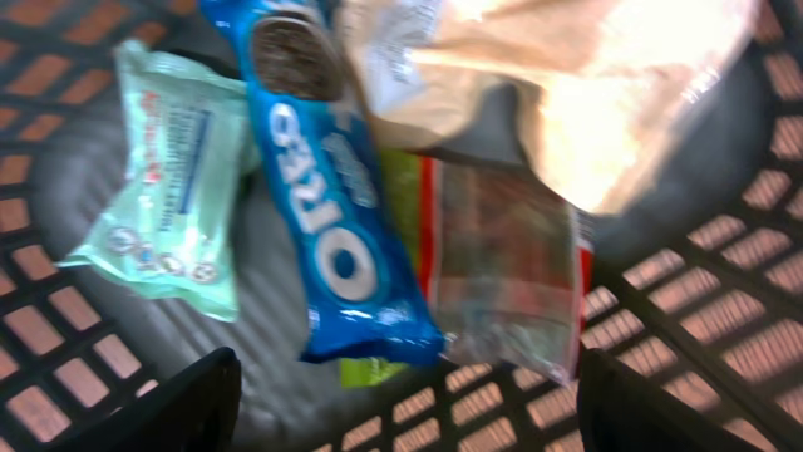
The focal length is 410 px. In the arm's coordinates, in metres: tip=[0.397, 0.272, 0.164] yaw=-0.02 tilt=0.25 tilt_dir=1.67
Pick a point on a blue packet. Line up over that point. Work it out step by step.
Blue packet: pixel (369, 314)
Where the gripper would land: (405, 273)
Error right in the picture ≈ -0.015 m
Error up in the picture ≈ -0.015 m
Picture right, in the arm's axes = (cos(yaw), sin(yaw)) = (cos(-0.02), sin(-0.02)) = (1.000, -0.020)
Picture up, in the arm's axes = (-sin(yaw), cos(yaw)) = (0.020, 1.000)
Move = error right · picture right + error up · picture up = -0.015 · (1.000, -0.020) + (-0.015) · (0.020, 1.000) = (-0.015, -0.015) m
Goal = tip + move = (0.397, 0.272) + (-0.015, -0.015) = (0.382, 0.257) m
Distance to move = √((-0.015)² + (-0.015)²) = 0.021 m
Lined up to begin with (within 0.02 m)? 0.021 ≥ 0.02, so no
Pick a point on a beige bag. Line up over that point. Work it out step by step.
Beige bag: pixel (622, 58)
Where the gripper would land: (405, 273)
Error right in the picture ≈ 0.084 m
Error up in the picture ≈ 0.086 m
Picture right, in the arm's axes = (cos(yaw), sin(yaw)) = (cos(-0.02), sin(-0.02)) = (1.000, -0.020)
Picture up, in the arm's axes = (-sin(yaw), cos(yaw)) = (0.020, 1.000)
Move = error right · picture right + error up · picture up = 0.084 · (1.000, -0.020) + 0.086 · (0.020, 1.000) = (0.086, 0.084) m
Goal = tip + move = (0.397, 0.272) + (0.086, 0.084) = (0.483, 0.356) m
Distance to move = √(0.086² + 0.084²) = 0.120 m
Lined up to begin with (within 0.02 m)? 0.120 ≥ 0.02, so no
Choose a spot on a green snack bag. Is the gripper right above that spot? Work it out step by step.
Green snack bag: pixel (154, 245)
Where the gripper would land: (405, 273)
Error right in the picture ≈ -0.124 m
Error up in the picture ≈ 0.003 m
Picture right, in the arm's axes = (cos(yaw), sin(yaw)) = (cos(-0.02), sin(-0.02)) = (1.000, -0.020)
Picture up, in the arm's axes = (-sin(yaw), cos(yaw)) = (0.020, 1.000)
Move = error right · picture right + error up · picture up = -0.124 · (1.000, -0.020) + 0.003 · (0.020, 1.000) = (-0.124, 0.005) m
Goal = tip + move = (0.397, 0.272) + (-0.124, 0.005) = (0.273, 0.277) m
Distance to move = √((-0.124)² + 0.005²) = 0.124 m
Lined up (within 0.02 m)? 0.124 ≥ 0.02, so no
